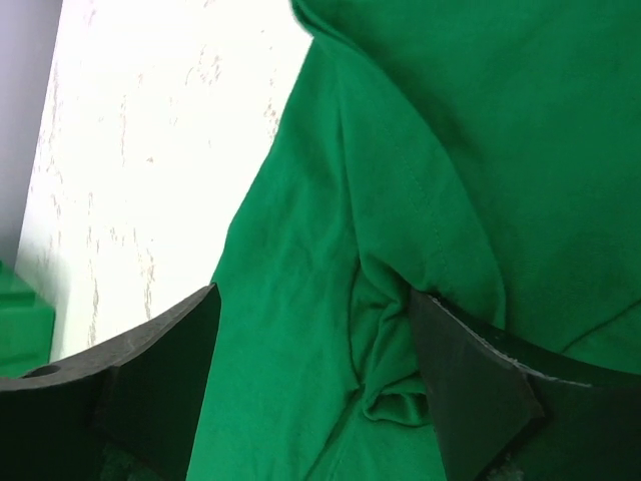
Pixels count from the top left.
If you stretched a string from the spot at pixel (346,105) straight to the spot at pixel (568,140), how long would it be?
As the crow flies, the spot at pixel (346,105) to the spot at pixel (568,140) is 8.3 centimeters.
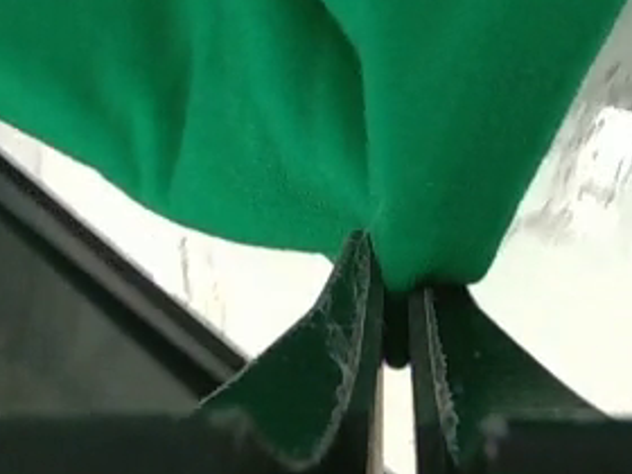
If you stretched a string from the spot at pixel (612,215) straight to the spot at pixel (457,301), how long would it be?
As the crow flies, the spot at pixel (612,215) to the spot at pixel (457,301) is 11.7 centimeters.
